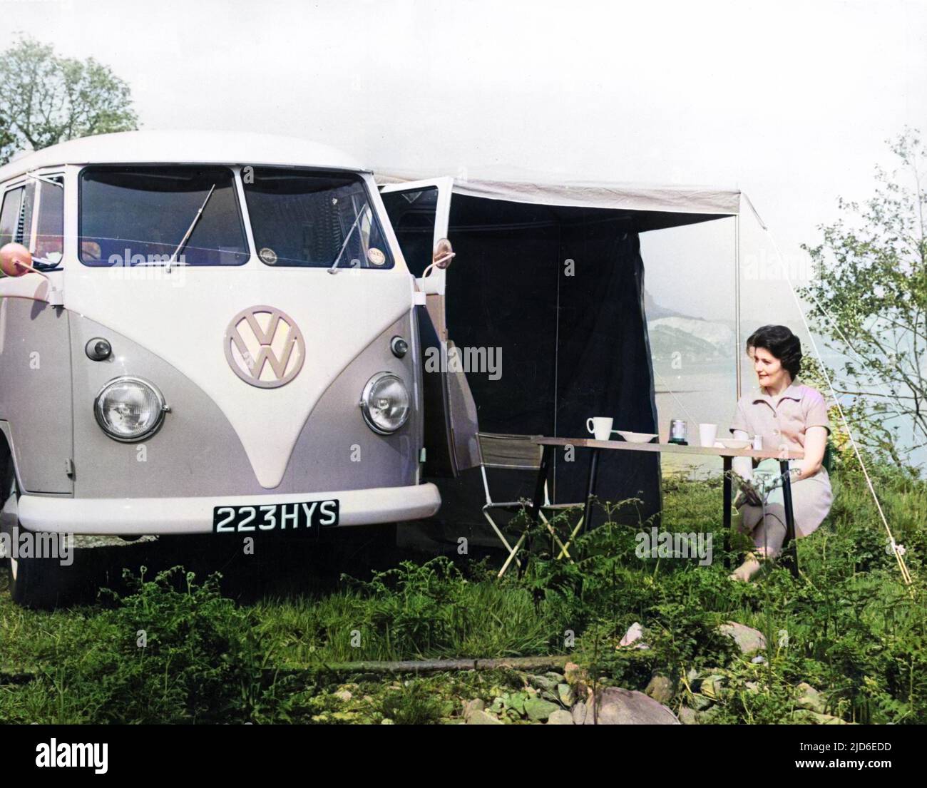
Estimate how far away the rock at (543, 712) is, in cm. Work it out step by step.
Endpoints: (523, 705), (559, 709)
True span ~ 13.3 cm
Span in pixels = sqrt((559 - 523)**2 + (709 - 705)**2) = 36 px
Focal length ~ 1070 px
Distance = focal length * true span / span in pixels = 1070 * 13.3 / 36 = 395.3 cm
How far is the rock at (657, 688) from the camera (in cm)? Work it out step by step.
Endpoints: (648, 682), (673, 696)
True span ~ 10.6 cm
Span in pixels = sqrt((673 - 648)**2 + (696 - 682)**2) = 29 px
Distance = focal length * true span / span in pixels = 1070 * 10.6 / 29 = 391.1 cm
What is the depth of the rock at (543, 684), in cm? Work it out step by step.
Endpoints: (527, 678), (557, 687)
True span ~ 12.3 cm
Span in pixels = sqrt((557 - 527)**2 + (687 - 678)**2) = 31 px
Distance = focal length * true span / span in pixels = 1070 * 12.3 / 31 = 424.5 cm
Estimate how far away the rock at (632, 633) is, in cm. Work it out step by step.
Endpoints: (617, 647), (646, 647)
True span ~ 11.8 cm
Span in pixels = 646 - 617 = 29 px
Distance = focal length * true span / span in pixels = 1070 * 11.8 / 29 = 435.4 cm
